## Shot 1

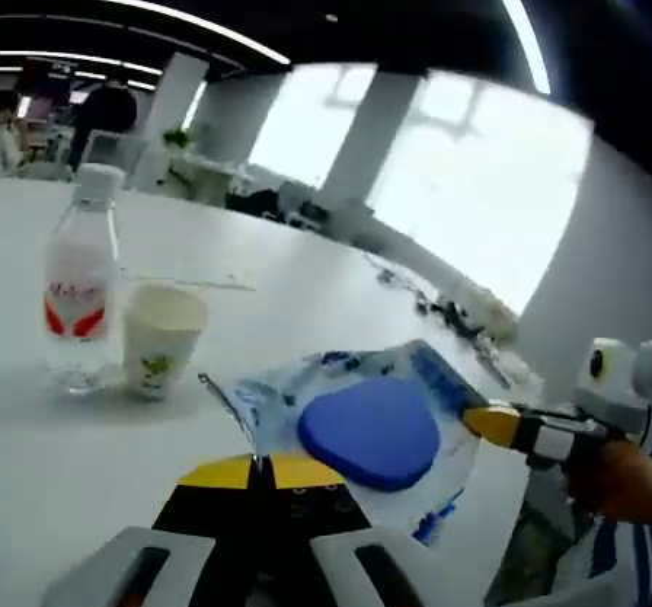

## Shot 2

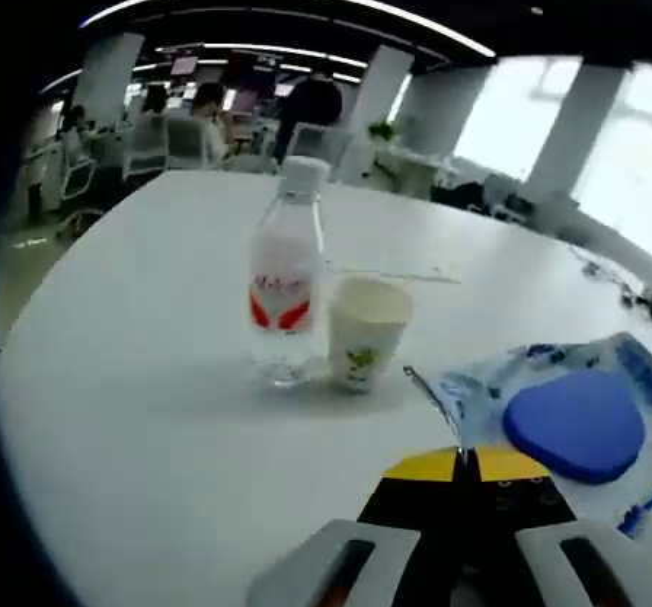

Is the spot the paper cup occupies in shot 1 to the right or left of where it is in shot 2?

left

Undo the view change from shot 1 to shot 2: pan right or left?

right

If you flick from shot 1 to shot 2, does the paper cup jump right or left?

right

